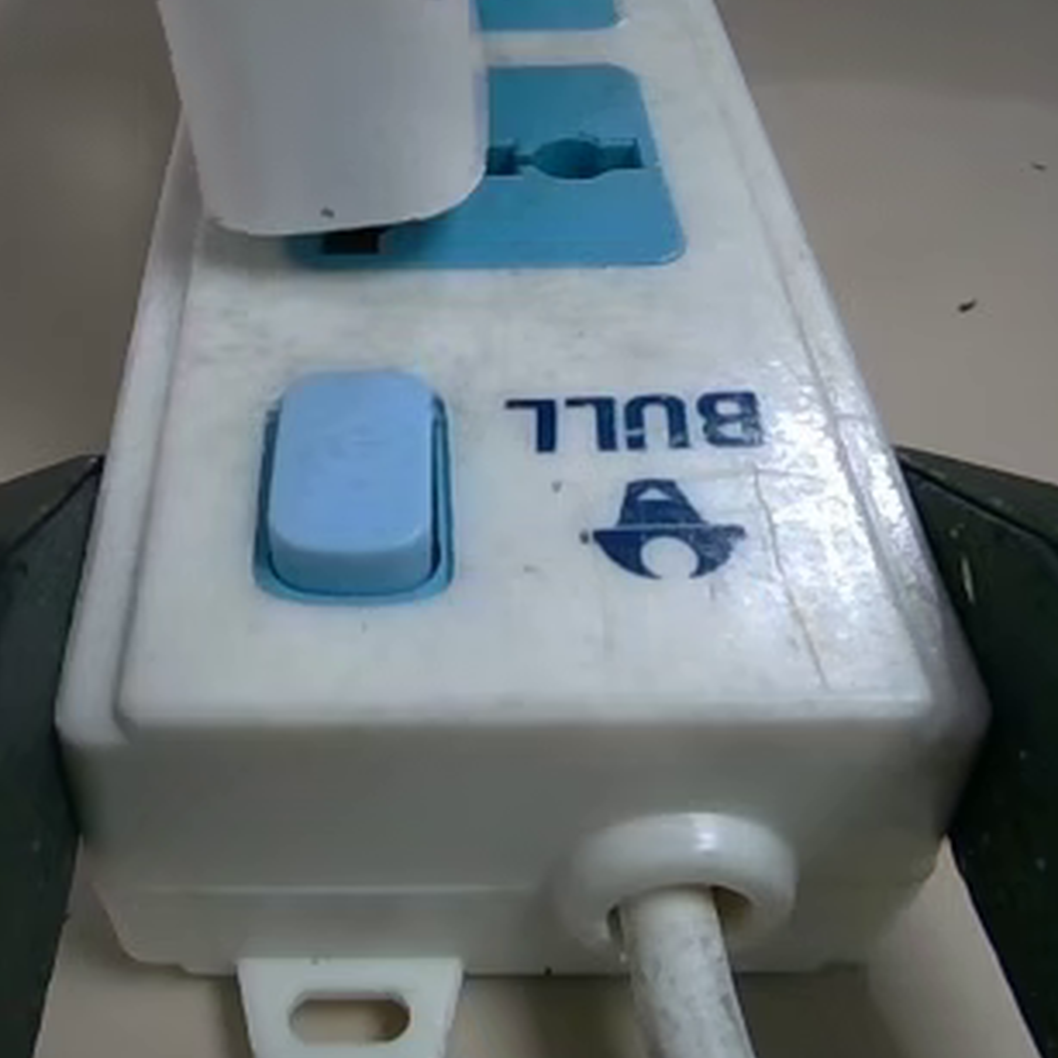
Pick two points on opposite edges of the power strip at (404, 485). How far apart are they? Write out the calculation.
Physical span ~ 6.1 cm
Endpoints: (78, 614), (831, 317)
Span in pixels = sqrt((831 - 78)**2 + (614 - 317)**2) = 809 px
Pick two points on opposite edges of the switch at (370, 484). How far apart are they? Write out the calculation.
Physical span ~ 1.1 cm
Endpoints: (267, 484), (439, 484)
Span in pixels = 439 - 267 = 172 px
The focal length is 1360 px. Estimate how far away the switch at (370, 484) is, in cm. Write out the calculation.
Depth = focal length * physical span / span in pixels = 1360 * 1.1 / 172 = 8.7 cm
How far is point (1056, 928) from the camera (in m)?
0.074
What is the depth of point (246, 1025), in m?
0.100
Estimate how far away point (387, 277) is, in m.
0.110
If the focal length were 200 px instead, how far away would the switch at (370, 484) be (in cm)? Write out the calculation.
Depth = focal length * physical span / span in pixels = 200 * 1.1 / 172 = 1.3 cm
